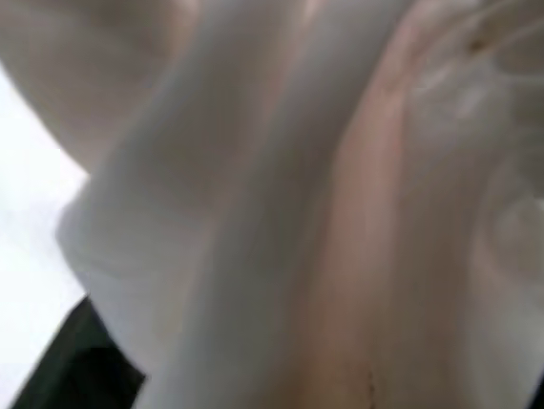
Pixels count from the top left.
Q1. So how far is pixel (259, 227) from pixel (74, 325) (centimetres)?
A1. 3.6 centimetres.

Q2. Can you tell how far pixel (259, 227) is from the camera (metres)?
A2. 0.075 metres.

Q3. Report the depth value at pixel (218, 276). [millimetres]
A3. 69 millimetres.

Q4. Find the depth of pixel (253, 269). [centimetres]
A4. 7.0 centimetres.

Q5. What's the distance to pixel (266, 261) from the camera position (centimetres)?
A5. 7.1 centimetres.

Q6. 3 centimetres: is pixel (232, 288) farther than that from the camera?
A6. Yes.

